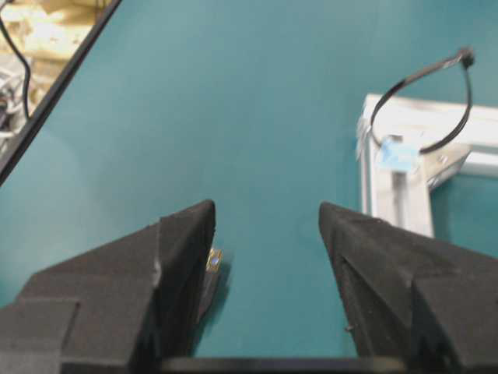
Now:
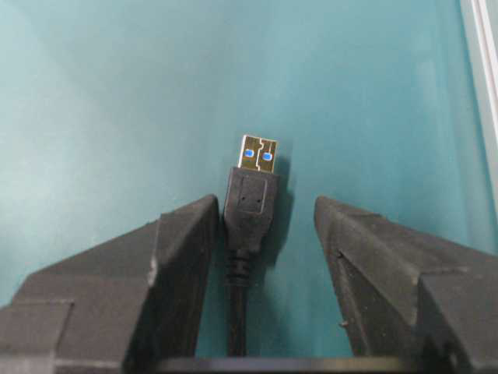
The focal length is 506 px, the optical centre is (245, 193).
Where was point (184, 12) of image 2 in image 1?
[158, 201]
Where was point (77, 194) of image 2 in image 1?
hidden
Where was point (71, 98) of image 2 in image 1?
[78, 243]
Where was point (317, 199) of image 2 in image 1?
moved
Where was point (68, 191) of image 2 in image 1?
hidden
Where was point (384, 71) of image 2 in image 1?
[275, 250]
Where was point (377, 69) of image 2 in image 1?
[271, 248]
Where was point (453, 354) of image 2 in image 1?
on the gripper
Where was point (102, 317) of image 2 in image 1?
on the gripper
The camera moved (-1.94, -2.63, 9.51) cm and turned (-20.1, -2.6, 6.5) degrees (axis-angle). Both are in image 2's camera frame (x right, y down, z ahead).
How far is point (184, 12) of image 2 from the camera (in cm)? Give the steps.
Same point in image 1: (158, 201)
Lens distortion: small
Corrected for the turn = (158, 201) rotated by (20.1, 2.6, -6.5) degrees = (169, 27)
Shift in x = 169 − 184 = -15 px
Pixels from centre = 169 − 245 = -76 px
Depth = (focal length × move right − pixels from centre × move ahead) ÷ shift = (506 × (-1.94) − (-76) × 9.51) ÷ (-15) = (-981.64 − (-722.76)) ÷ (-15) = -258.88 ÷ (-15) = 17.3 cm
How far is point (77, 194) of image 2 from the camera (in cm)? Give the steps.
Same point in image 1: hidden, so can't triangulate
Estimated depth ≈ 15.8 cm
